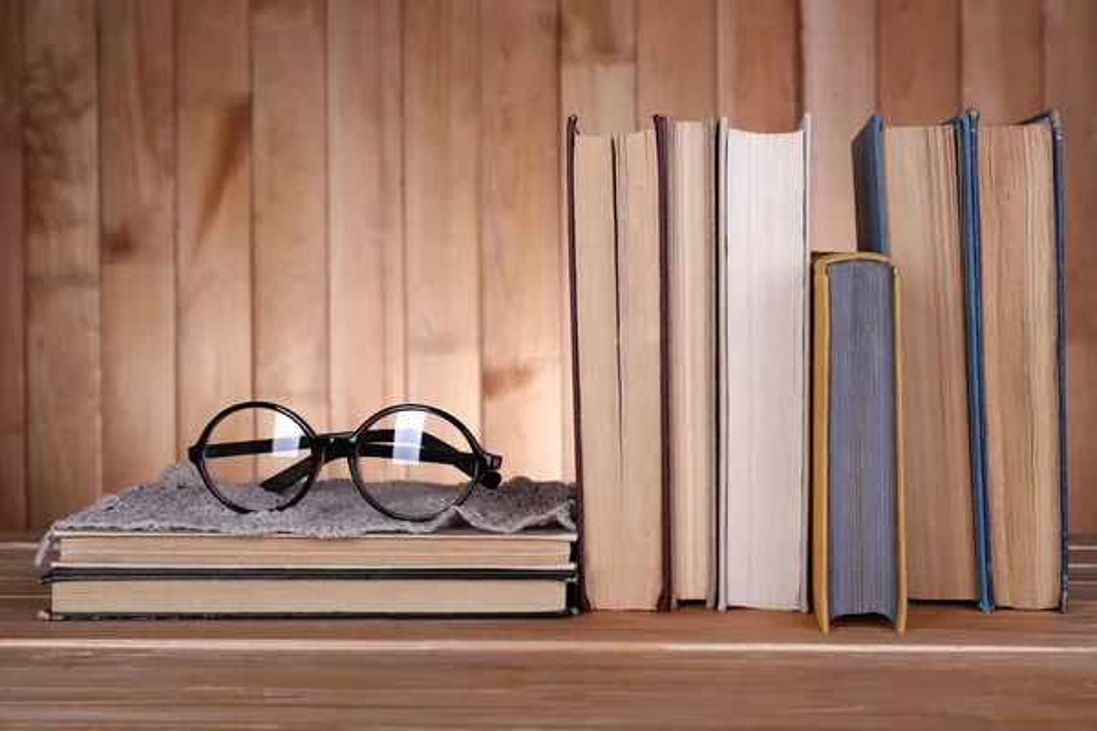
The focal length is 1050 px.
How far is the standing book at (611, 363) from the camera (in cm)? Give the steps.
Edge pixels: (614, 136), (614, 609)
Actual span ≈ 28.7 cm
Span in pixels = 609 - 136 = 473 px
Depth = focal length × actual span / span in pixels = 1050 × 28.7 / 473 = 63.7 cm
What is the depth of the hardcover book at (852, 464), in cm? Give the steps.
Edge pixels: (860, 251), (857, 615)
Actual span ≈ 20.6 cm
Span in pixels = √((860 - 857)² + (615 - 251)²) = 364 px
Depth = focal length × actual span / span in pixels = 1050 × 20.6 / 364 = 59.4 cm
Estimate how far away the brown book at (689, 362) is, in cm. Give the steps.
Edge pixels: (686, 120), (686, 601)
Actual span ≈ 29.3 cm
Span in pixels = 601 - 120 = 481 px
Depth = focal length × actual span / span in pixels = 1050 × 29.3 / 481 = 64.0 cm
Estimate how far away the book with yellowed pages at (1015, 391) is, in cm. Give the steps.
Edge pixels: (1018, 123), (1027, 608)
Actual span ≈ 29.4 cm
Span in pixels = √((1027 - 1018)² + (608 - 123)²) = 485 px
Depth = focal length × actual span / span in pixels = 1050 × 29.4 / 485 = 63.6 cm
